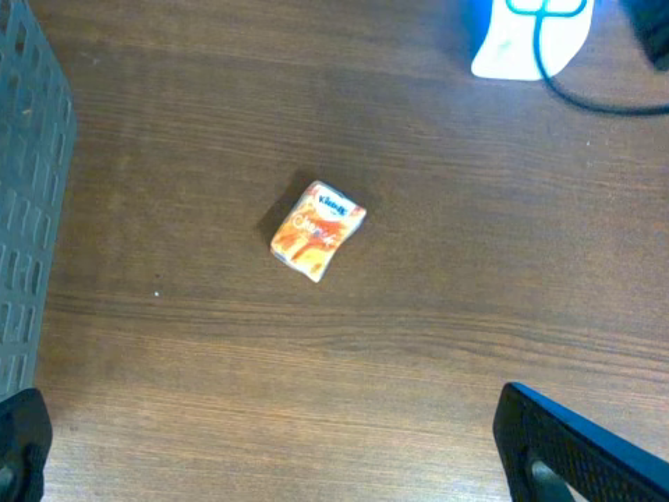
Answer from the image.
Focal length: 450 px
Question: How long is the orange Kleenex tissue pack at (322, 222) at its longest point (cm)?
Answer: Roughly 7.9 cm

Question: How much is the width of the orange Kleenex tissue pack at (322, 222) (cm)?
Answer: Roughly 5.3 cm

